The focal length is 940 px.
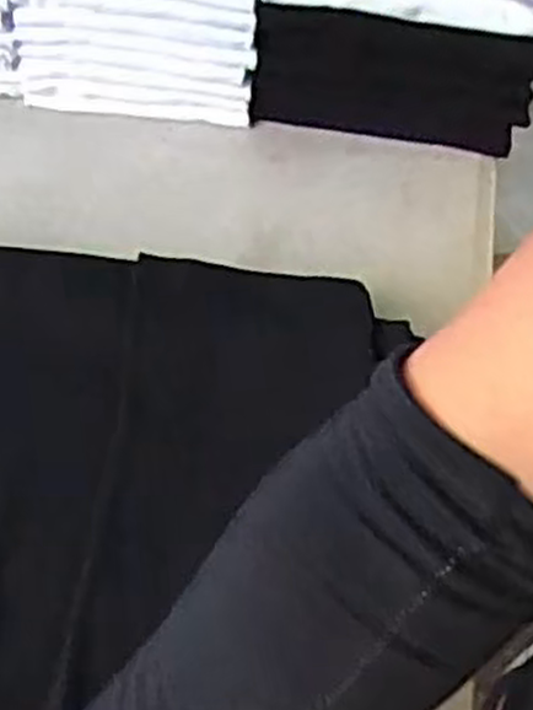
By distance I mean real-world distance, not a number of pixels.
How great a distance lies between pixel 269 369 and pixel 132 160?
303 millimetres

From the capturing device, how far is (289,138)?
2.761 feet

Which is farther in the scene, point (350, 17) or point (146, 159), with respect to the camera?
point (146, 159)

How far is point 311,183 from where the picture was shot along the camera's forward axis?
815 mm

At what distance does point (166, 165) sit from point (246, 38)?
0.124 meters

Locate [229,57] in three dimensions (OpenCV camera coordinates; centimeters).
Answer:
(-3.3, -24.6, 79.8)

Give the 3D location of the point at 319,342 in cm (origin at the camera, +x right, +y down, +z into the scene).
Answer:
(3.5, -0.8, 63.7)

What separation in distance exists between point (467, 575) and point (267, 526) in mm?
65

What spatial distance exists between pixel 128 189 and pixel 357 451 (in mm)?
563

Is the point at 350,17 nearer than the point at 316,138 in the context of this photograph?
Yes

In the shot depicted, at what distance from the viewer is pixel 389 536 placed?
29.3 cm

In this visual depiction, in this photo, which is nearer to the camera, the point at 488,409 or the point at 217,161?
the point at 488,409

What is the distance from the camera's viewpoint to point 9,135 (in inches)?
33.42

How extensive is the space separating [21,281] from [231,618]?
391mm

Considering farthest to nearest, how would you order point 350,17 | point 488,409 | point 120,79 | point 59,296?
point 120,79
point 350,17
point 59,296
point 488,409

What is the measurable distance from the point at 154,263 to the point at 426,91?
0.948 feet

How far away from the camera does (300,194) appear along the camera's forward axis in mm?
806

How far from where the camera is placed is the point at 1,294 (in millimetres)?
635

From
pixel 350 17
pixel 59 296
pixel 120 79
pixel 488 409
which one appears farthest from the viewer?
pixel 120 79

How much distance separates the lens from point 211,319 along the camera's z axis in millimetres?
637

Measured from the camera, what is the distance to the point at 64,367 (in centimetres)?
61.0

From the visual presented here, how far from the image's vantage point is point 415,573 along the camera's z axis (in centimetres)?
28.9

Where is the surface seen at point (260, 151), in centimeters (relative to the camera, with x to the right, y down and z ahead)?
(-0.6, -17.5, 83.2)
